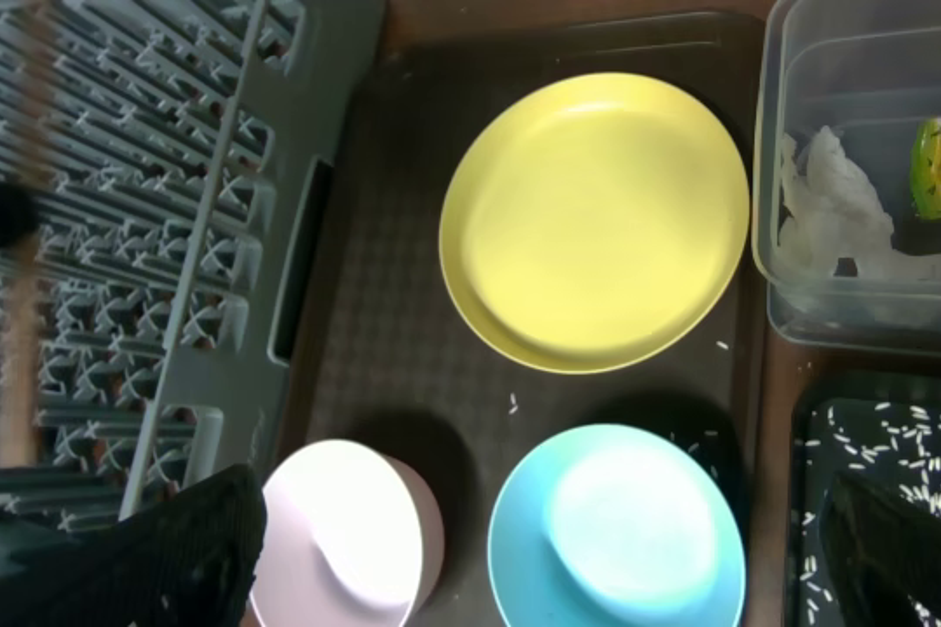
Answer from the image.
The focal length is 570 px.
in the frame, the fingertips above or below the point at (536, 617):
above
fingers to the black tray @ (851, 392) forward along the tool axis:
16.4 cm
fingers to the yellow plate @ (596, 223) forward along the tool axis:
26.4 cm
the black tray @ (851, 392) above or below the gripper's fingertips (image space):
above
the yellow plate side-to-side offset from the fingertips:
right 3.6 cm
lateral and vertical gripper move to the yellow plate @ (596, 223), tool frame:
right 3.6 cm and down 2.4 cm
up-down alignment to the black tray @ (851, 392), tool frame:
down 8.1 cm
